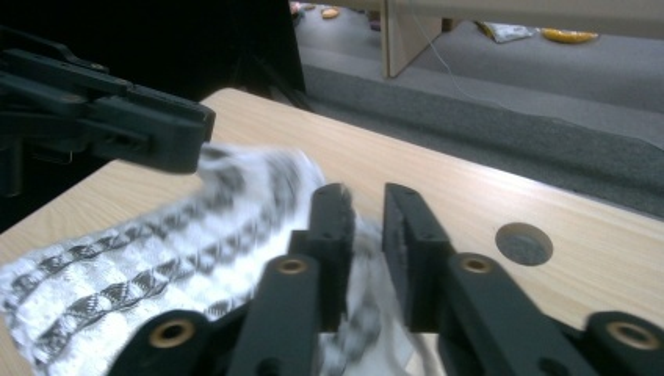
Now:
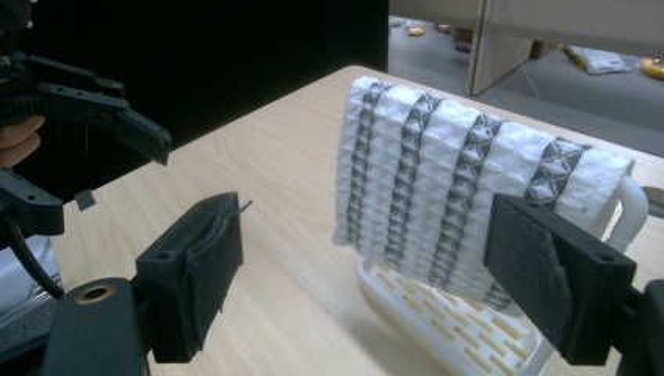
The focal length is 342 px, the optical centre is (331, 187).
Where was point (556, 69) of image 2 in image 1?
[467, 41]
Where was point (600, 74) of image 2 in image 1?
[507, 42]
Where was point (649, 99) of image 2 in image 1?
[550, 64]
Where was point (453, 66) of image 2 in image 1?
[371, 48]
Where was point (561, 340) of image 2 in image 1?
on the gripper
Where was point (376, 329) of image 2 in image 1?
out of view
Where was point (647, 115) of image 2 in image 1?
[550, 80]
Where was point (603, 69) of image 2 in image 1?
[509, 37]
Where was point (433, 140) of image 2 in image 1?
out of view
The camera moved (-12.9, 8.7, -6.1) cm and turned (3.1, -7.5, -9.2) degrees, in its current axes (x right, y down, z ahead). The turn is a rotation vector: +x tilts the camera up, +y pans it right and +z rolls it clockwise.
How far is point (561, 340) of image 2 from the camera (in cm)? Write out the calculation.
In image 1: it moves with the camera, so can't triangulate
Depth by eye ≈ 7.1 cm
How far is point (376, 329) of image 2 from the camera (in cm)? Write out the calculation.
In image 1: out of view, so can't triangulate
Depth by eye ≈ 29.1 cm
